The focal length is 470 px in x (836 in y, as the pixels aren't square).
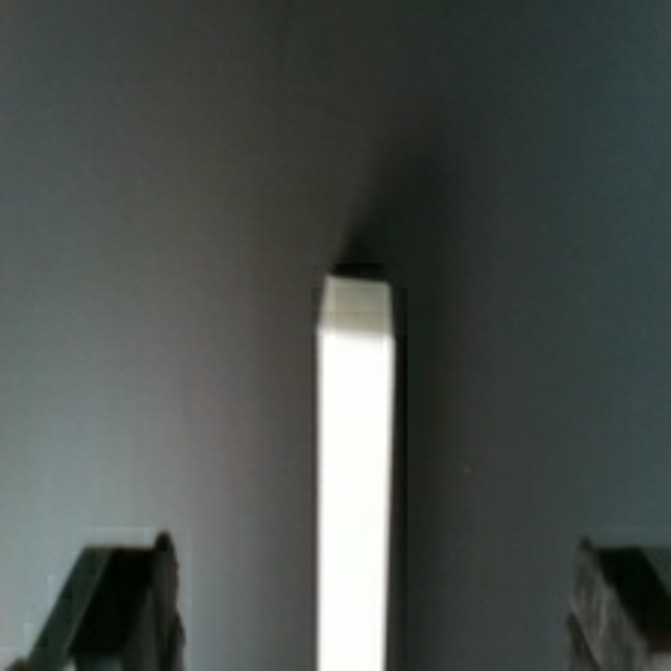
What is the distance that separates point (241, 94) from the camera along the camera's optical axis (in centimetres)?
15.3

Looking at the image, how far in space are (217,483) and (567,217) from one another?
13.4 cm

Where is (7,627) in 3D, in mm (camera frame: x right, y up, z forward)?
(-141, -71, 199)

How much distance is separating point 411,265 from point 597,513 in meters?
0.09

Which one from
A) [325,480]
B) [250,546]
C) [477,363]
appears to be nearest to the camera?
[325,480]

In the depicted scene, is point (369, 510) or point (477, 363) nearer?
point (369, 510)

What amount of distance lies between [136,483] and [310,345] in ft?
0.25

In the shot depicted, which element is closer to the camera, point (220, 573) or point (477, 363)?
point (477, 363)

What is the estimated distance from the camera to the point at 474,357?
0.535ft

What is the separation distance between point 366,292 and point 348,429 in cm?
2.8

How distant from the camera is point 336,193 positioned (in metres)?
0.16

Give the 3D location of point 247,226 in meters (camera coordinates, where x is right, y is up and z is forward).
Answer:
(-0.032, 0.020, 0.161)

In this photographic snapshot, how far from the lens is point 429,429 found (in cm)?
16.9

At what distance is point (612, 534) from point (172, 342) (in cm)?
16.3

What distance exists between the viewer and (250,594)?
0.614 feet

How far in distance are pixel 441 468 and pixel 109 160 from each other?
0.13 metres

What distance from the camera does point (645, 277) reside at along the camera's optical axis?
154 millimetres

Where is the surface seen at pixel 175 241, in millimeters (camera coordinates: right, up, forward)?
(-57, 17, 163)

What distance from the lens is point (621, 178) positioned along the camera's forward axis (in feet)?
0.49

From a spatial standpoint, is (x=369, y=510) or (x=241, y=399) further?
(x=241, y=399)

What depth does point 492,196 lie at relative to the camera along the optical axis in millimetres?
153

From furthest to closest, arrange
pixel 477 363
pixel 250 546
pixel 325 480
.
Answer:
pixel 250 546 → pixel 477 363 → pixel 325 480

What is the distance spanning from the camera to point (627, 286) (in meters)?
0.15
